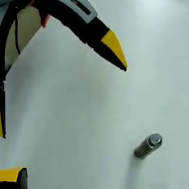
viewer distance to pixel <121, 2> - 0.385m
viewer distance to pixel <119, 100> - 0.234m
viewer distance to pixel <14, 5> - 0.145m
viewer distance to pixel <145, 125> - 0.215m
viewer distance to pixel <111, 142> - 0.202m
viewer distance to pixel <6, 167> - 0.178m
